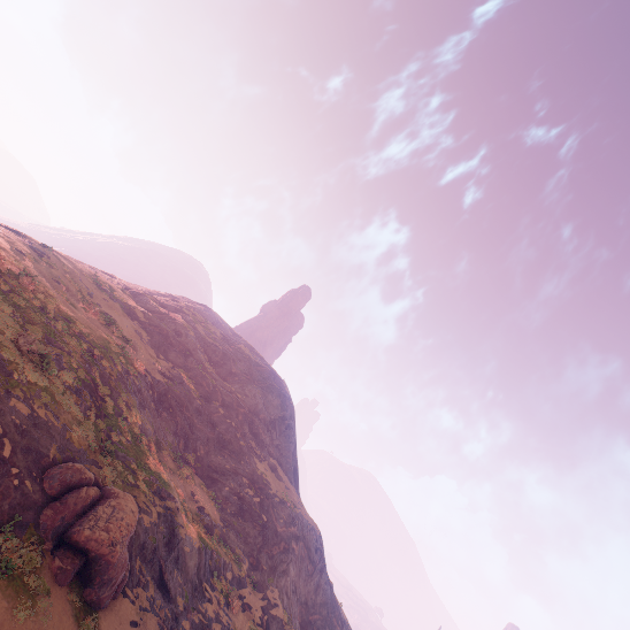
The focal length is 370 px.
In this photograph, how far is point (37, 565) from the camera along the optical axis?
1333 centimetres

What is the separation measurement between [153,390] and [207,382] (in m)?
10.7

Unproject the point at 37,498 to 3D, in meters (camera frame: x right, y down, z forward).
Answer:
(-10.78, 7.17, 14.73)

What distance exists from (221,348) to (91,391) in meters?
30.8

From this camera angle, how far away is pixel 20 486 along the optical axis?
1430cm

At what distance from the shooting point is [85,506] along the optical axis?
15.7 m

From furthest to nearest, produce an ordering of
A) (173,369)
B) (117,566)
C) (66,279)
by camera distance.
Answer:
(173,369), (66,279), (117,566)

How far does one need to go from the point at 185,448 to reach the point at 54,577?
18.6 meters

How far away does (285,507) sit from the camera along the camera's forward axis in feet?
124

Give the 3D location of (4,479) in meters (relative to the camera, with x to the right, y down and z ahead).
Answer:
(-11.31, 6.04, 13.86)

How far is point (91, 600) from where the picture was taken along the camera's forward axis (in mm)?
14390

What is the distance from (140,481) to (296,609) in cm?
2117

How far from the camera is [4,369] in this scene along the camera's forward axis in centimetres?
1628

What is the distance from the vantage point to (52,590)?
13.3m

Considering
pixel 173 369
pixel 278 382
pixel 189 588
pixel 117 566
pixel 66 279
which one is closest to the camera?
pixel 117 566

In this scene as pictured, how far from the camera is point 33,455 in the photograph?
15460 millimetres

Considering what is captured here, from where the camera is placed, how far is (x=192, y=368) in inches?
1654

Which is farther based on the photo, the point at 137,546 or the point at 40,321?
the point at 40,321

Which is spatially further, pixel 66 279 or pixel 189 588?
pixel 66 279

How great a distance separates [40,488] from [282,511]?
26.5 meters

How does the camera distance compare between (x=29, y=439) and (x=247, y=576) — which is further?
(x=247, y=576)

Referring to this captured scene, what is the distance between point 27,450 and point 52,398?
10.7 ft

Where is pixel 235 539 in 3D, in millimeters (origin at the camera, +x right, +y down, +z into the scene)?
(-6293, 17795, 29169)
